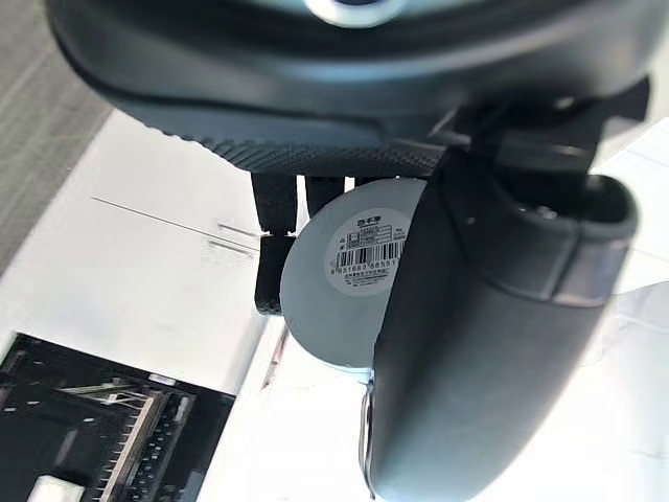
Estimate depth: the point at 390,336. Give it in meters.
Depth: 0.064 meters.
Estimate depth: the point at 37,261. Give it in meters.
Depth: 0.855 meters.
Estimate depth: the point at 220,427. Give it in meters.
Depth: 0.824 meters.
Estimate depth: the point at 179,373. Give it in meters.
Depth: 0.843 meters.
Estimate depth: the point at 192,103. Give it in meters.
Depth: 0.046 meters.
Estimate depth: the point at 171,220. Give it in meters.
Depth: 0.950 meters.
